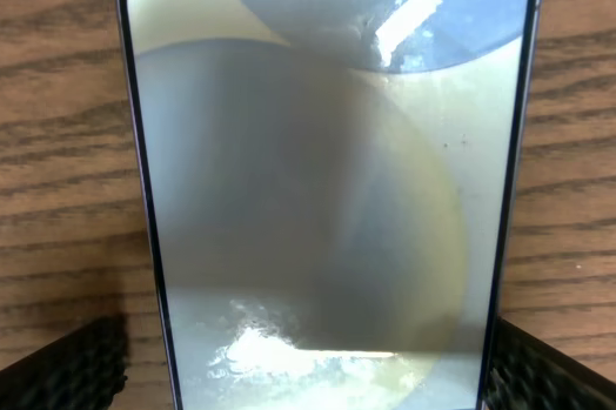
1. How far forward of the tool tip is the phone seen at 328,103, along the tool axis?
10 mm.
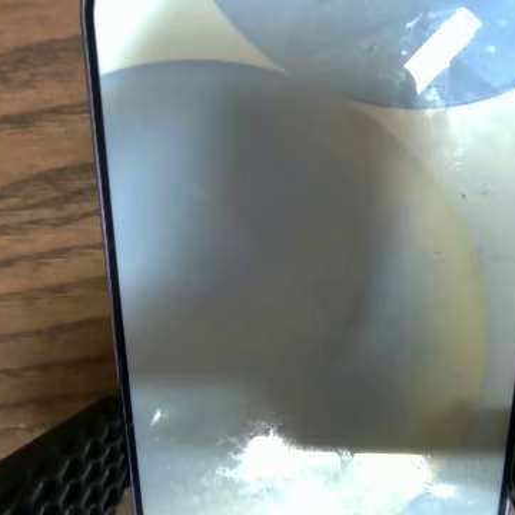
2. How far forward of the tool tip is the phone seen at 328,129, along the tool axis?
10 mm.
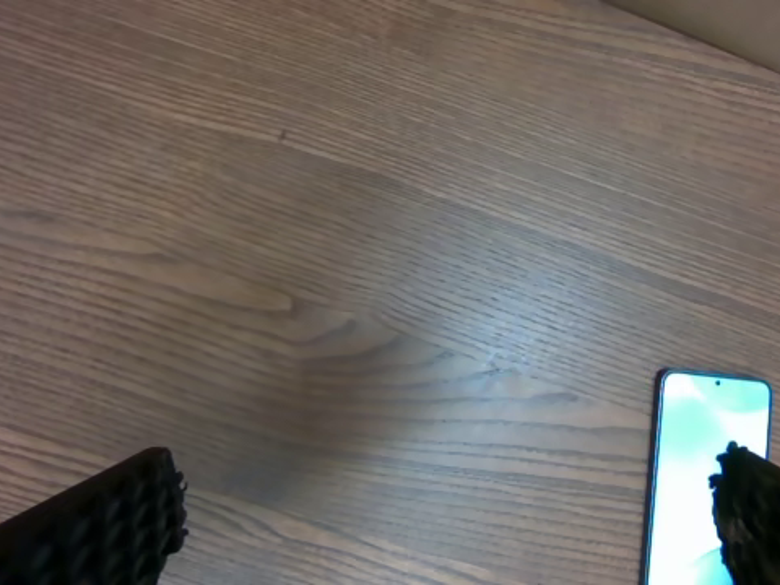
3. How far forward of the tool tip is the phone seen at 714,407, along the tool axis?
198 mm.
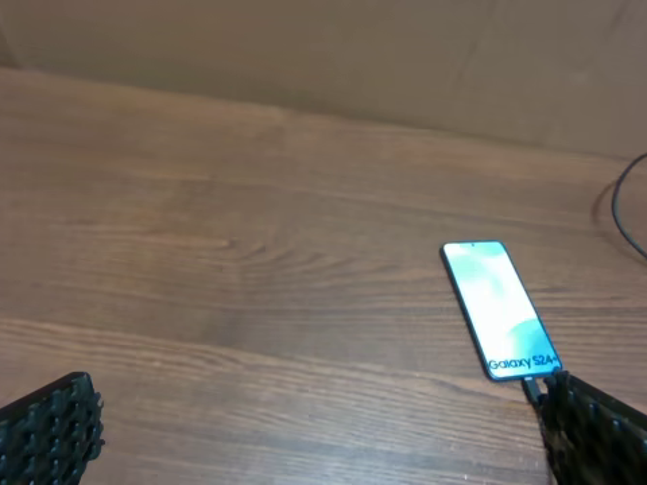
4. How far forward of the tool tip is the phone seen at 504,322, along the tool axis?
286 mm.
